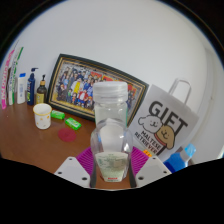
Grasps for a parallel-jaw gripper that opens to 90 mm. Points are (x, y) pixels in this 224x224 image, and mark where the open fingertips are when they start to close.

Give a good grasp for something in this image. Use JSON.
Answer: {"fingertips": [[73, 130], [81, 126]]}

